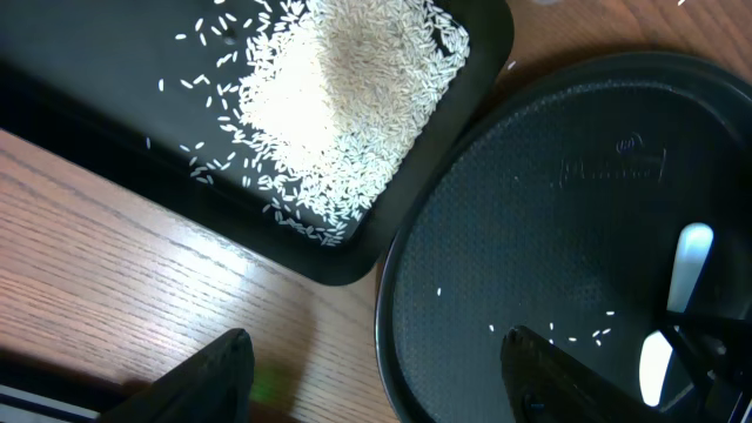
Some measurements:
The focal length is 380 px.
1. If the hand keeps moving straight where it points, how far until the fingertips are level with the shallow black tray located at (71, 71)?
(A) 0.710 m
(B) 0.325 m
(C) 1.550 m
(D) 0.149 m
(D) 0.149 m
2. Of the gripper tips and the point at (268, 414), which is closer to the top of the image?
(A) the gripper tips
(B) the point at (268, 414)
(A) the gripper tips
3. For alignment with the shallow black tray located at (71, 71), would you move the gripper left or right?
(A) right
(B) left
(B) left
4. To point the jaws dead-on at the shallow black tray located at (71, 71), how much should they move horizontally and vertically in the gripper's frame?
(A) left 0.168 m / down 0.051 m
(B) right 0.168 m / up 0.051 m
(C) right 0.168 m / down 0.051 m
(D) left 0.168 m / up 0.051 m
(D) left 0.168 m / up 0.051 m
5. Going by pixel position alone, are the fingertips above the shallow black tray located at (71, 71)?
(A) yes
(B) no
(B) no
